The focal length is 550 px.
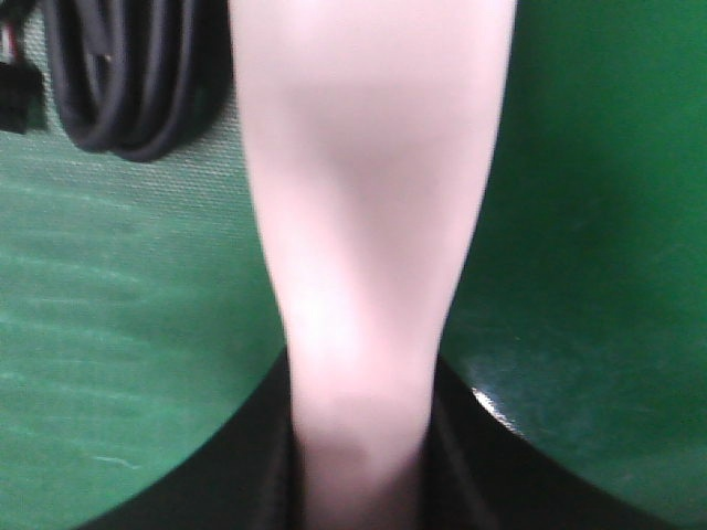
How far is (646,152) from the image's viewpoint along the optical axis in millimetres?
153

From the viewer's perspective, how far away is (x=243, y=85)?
81 mm

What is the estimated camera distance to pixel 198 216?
15.0 centimetres

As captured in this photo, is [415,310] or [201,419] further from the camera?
[201,419]

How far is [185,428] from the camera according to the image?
17.7cm

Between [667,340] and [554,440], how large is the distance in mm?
50

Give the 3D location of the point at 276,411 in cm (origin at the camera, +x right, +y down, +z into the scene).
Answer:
(-1.2, 2.7, 8.8)

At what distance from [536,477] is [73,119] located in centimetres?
11.5

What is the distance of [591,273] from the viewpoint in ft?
0.543

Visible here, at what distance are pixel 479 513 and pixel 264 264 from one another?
10.7 cm

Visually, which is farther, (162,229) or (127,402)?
(127,402)

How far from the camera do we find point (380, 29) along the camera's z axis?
0.237 feet

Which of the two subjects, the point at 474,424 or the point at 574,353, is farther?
the point at 574,353

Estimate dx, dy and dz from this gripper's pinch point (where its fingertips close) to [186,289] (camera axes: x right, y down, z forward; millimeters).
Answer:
(-48, -18, 38)

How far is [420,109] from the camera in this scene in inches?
3.05

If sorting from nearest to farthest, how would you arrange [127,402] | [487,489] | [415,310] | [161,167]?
[487,489] → [415,310] → [161,167] → [127,402]

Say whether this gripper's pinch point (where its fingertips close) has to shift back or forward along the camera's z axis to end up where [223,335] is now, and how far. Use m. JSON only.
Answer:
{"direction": "forward", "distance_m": 0.045}

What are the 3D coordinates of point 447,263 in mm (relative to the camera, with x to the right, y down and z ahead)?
(15, 3, 89)

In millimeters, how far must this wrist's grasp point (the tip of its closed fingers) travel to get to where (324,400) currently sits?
31

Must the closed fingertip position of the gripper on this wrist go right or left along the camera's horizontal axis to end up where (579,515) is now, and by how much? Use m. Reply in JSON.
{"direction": "right", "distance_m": 0.024}

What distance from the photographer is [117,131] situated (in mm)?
122

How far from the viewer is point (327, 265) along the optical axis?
0.085 metres

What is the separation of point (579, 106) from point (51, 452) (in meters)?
0.189

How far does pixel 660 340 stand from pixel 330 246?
0.140m

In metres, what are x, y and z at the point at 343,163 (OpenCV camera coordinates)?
(-0.002, -0.012, 0.078)

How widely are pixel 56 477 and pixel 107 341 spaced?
0.056m

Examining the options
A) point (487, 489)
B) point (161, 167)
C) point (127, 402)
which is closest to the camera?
point (487, 489)
